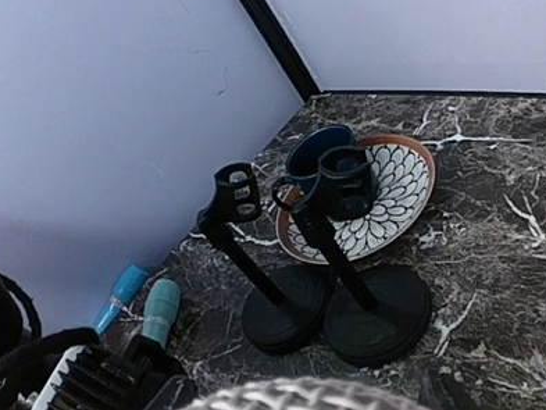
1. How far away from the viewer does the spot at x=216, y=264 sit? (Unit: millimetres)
667 millimetres
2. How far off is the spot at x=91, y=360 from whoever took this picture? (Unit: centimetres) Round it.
15 centimetres
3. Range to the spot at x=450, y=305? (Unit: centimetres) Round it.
42 centimetres
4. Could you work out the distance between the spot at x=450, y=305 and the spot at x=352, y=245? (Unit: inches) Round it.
6 inches
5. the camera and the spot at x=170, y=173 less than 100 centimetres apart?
Yes
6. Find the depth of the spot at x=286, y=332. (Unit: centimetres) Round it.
48 centimetres
